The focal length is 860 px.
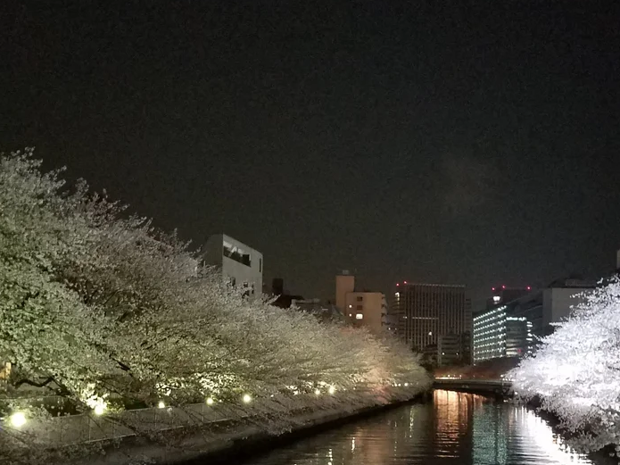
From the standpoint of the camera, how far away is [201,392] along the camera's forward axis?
95.7 ft

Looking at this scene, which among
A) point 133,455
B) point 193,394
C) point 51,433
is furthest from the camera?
point 193,394

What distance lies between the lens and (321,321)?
6357cm

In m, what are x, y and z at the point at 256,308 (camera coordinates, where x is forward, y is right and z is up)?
(41.22, -2.54, -3.67)

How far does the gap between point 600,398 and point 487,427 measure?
12784 mm

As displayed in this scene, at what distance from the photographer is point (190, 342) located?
27376 millimetres

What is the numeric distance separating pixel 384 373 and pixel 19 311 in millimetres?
52020

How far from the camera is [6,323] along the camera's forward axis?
1826 cm

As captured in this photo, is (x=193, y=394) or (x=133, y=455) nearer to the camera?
(x=133, y=455)

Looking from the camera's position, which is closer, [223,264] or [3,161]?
[3,161]

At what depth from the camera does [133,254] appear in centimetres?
2841

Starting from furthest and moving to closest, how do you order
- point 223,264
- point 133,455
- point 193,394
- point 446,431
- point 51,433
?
point 223,264 > point 446,431 > point 193,394 > point 133,455 > point 51,433

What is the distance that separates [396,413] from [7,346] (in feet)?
133

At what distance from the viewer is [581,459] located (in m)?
27.2

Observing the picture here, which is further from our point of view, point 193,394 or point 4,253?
point 193,394

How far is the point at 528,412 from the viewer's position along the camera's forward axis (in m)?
53.9

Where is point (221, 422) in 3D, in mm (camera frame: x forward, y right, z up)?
(29030, -2994, -6484)

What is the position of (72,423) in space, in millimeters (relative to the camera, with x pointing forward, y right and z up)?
(18933, -5189, -4205)

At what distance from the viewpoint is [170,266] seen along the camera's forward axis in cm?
3120

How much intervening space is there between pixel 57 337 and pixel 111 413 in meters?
3.67

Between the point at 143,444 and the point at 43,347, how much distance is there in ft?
15.6

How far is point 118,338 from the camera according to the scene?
2203 centimetres

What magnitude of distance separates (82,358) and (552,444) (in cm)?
2019
